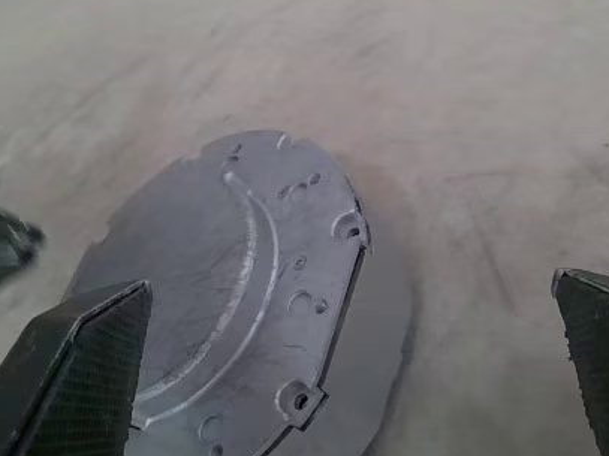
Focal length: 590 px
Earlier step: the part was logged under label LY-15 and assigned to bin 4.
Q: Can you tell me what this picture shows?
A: A grey, rounded metal part with a curved ridge and screw holes lies on a pale, scuffed surface, with dark ridged gripper fingers at the edges of the view.
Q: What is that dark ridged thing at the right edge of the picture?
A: Most likely a gripper finger
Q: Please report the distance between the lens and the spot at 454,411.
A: It's about 119 millimeters away.
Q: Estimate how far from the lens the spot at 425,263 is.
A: 145 millimeters from the camera.
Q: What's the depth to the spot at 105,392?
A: It's 79 millimeters away.
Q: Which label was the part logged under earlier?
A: LY-15
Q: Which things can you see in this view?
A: A grey metal plate-like part, dark gripper fingers, a pale scuffed surface
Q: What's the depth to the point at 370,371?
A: Looks like 117 millimeters.
